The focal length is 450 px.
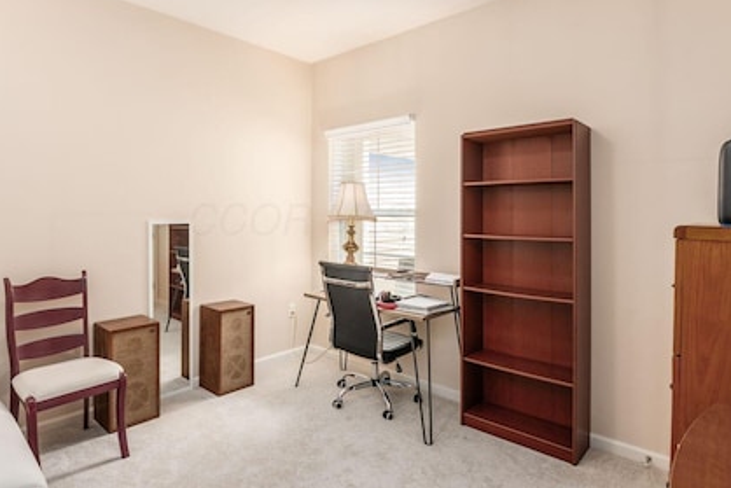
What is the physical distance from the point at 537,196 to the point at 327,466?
202 cm

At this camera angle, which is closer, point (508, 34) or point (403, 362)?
point (508, 34)

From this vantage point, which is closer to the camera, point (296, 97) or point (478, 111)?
point (478, 111)

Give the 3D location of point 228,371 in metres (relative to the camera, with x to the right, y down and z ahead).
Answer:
(-1.03, 0.94, 3.25)

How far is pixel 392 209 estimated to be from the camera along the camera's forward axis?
3799mm

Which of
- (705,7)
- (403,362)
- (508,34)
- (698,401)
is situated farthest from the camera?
(403,362)

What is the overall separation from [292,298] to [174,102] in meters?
2.02

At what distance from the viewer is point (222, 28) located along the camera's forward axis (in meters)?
3.31

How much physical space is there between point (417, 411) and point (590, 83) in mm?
2332

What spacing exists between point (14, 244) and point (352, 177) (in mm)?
2649

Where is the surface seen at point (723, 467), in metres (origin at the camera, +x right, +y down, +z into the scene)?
(0.80, 0.51, 1.20)

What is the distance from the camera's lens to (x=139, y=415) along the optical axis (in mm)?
2723

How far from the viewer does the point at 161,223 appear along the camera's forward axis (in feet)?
10.2

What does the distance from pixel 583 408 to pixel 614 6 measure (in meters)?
2.27

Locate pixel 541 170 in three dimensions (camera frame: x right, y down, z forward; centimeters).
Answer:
(105, -47, 294)

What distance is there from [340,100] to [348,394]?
2501 mm

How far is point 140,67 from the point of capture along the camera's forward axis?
290cm

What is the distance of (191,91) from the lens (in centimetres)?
323

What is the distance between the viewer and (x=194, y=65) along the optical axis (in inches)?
127

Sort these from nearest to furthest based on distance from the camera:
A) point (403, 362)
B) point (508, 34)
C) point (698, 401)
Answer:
point (698, 401)
point (508, 34)
point (403, 362)

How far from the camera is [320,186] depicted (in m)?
4.22

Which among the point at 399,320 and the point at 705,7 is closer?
the point at 705,7

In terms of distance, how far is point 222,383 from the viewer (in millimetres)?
3214
